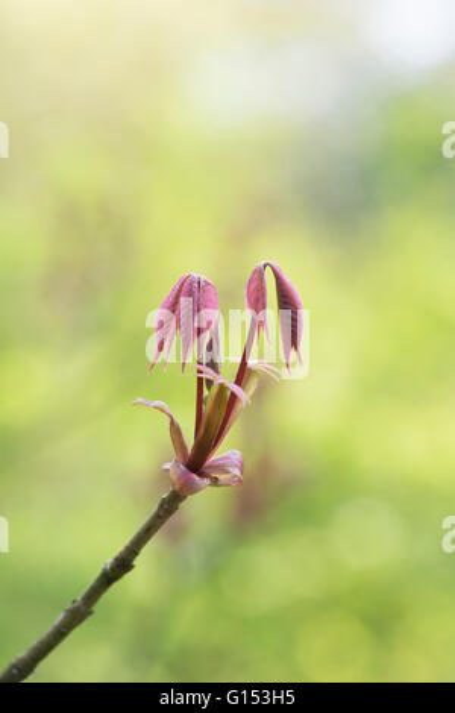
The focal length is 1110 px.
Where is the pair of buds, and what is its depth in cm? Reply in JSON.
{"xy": [223, 395], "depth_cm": 36.5}
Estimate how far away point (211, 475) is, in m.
0.363
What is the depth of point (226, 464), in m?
0.366
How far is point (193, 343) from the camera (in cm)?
36.7
